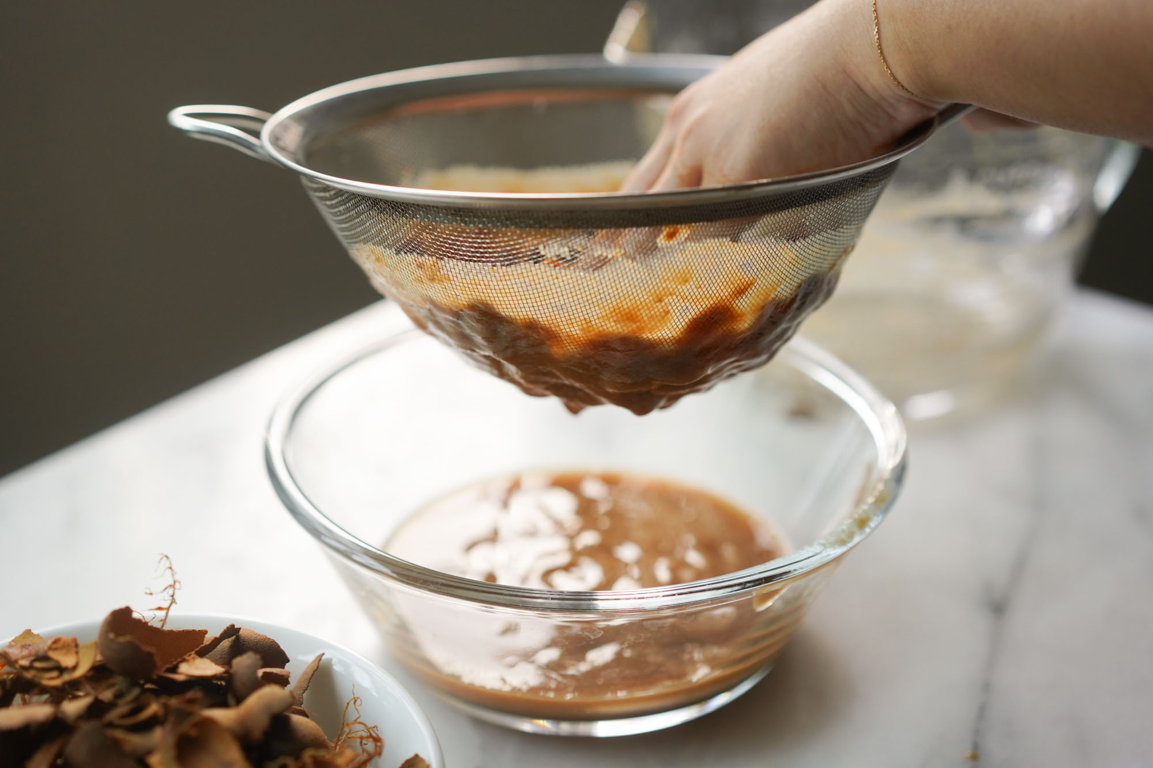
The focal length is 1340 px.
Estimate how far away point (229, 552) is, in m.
0.497
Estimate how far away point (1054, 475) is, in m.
0.549
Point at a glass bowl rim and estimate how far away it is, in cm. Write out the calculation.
Position in the image: (605, 601)
Edge pixels: (291, 513), (896, 490)
Size in the image = √((896 - 291)² + (513 - 490)²) = 605 px
Real size ≈ 18.2 cm
Depth = focal length × real size / size in the image = 1340 × 18.2 / 605 = 40.3 cm
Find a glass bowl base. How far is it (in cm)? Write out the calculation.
Position in the image: (611, 723)
Edge pixels: (440, 697), (768, 672)
Size in the image = √((768 - 440)² + (697 - 672)²) = 329 px
Real size ≈ 10.2 cm
Depth = focal length × real size / size in the image = 1340 × 10.2 / 329 = 41.5 cm
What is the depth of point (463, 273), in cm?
39.0
